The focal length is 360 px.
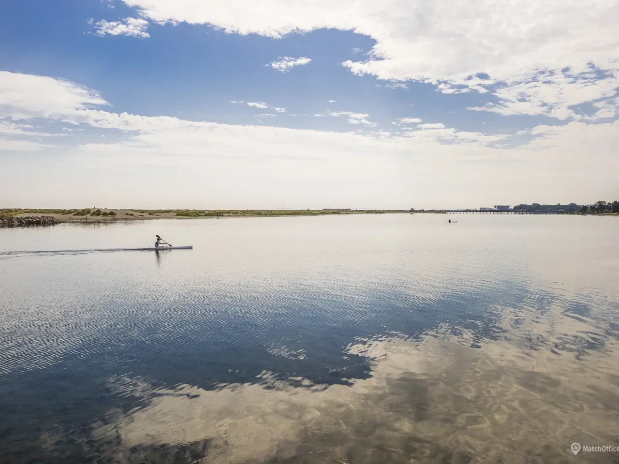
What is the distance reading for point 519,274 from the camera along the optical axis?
3966cm

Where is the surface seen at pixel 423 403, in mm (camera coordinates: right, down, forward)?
(4371, 6599, 13852)

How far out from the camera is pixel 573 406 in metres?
13.6

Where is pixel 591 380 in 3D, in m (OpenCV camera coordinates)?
(12.18, 6.41, 15.60)

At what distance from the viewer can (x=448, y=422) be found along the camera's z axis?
12.7 metres

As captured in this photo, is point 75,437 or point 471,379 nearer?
point 75,437

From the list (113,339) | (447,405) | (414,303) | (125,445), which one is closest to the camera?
(125,445)

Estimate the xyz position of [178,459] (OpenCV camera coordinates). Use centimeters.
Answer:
(-398, 691, 1094)

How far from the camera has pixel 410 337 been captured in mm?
20938

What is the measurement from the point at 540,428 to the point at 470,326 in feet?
35.2

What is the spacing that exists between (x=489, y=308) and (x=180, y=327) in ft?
71.7

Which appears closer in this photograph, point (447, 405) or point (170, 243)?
point (447, 405)

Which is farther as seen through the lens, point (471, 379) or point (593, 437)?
point (471, 379)

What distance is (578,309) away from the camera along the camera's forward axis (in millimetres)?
26438

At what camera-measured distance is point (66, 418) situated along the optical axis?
13109mm

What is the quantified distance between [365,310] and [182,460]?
17529mm

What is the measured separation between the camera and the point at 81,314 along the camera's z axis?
25.5 metres

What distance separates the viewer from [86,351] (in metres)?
19.0

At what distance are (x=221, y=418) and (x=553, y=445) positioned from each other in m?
11.0

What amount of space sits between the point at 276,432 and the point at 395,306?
17206mm

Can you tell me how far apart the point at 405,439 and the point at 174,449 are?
7.42m

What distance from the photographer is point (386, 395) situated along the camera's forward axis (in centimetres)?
1454

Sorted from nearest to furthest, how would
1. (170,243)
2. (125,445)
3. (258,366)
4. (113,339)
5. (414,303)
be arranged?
1. (125,445)
2. (258,366)
3. (113,339)
4. (414,303)
5. (170,243)
